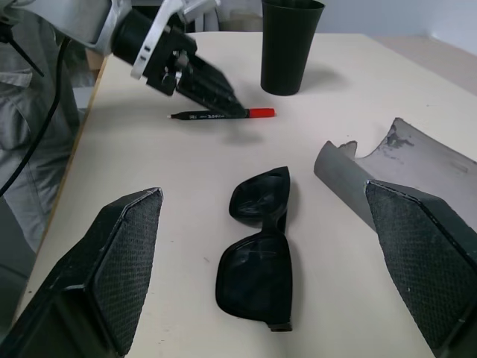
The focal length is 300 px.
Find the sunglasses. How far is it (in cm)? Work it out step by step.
Location: (256, 249)
Edge pixels: (226, 249), (288, 249)
Apparent size = 288 - 226 = 62 px
Real size ≈ 4.4 cm
Distance = focal length * real size / apparent size = 300 * 4.4 / 62 = 21.3 cm
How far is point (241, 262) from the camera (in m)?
0.195
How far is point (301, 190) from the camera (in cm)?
27.1
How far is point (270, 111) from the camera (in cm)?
37.0
